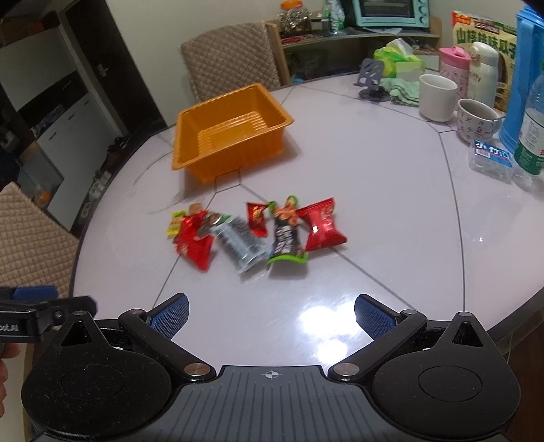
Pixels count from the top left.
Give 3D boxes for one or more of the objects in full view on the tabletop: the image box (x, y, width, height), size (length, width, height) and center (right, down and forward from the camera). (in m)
- red snack packet: [296, 198, 51, 53], [0.059, 0.049, 0.032], [0.062, 0.008, 0.311] m
- red snack packet: [175, 211, 39, 60], [0.075, 0.061, 0.036], [-0.107, 0.027, 0.346] m

